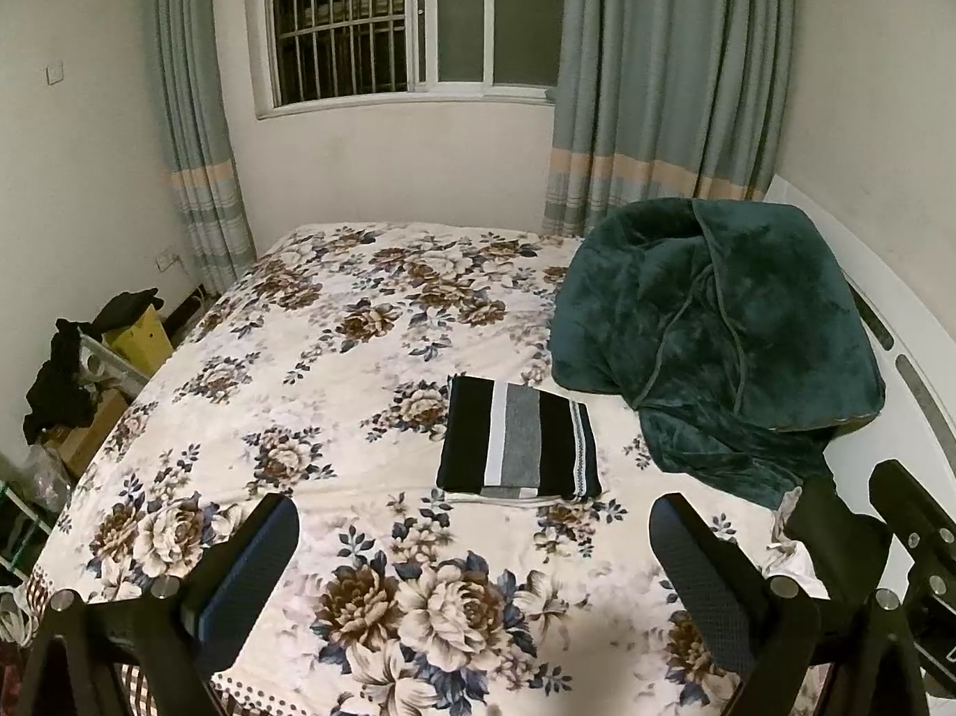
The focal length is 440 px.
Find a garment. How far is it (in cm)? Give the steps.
Position in the image: (512, 439)
Edges: (446, 432), (595, 452)
Size in pixels = sqrt((595 - 446)^2 + (452 - 432)^2) = 150 px
Physical size ≈ 31.4 cm
Depth = focal length * physical size / size in pixels = 440 * 31.4 / 150 = 92.1 cm
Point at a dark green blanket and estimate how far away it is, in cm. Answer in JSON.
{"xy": [714, 314], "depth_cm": 98.5}
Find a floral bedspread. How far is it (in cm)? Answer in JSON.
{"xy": [431, 634], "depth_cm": 62.6}
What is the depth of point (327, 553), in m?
0.70
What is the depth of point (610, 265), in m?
1.12
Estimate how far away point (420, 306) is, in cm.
127.5
